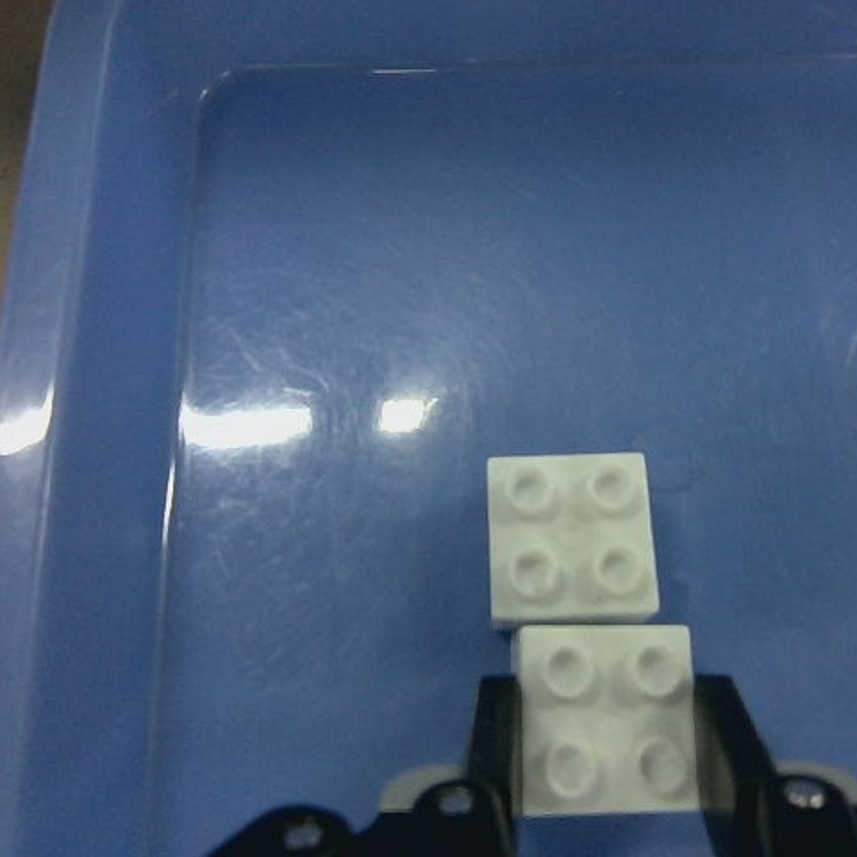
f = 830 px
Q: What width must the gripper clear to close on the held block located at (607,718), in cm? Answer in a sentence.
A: Width-wise, the held block located at (607,718) comes in at 3.0 cm.
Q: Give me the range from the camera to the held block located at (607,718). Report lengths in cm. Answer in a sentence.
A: In this image, the depth of the held block located at (607,718) is roughly 14.7 cm.
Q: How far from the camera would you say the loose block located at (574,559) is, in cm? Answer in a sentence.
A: The loose block located at (574,559) has a depth from the camera of 15.8 cm.
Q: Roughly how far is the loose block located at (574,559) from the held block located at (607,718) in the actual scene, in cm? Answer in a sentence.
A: A straight line from the loose block located at (574,559) to the held block located at (607,718) would be 2.9 cm long.
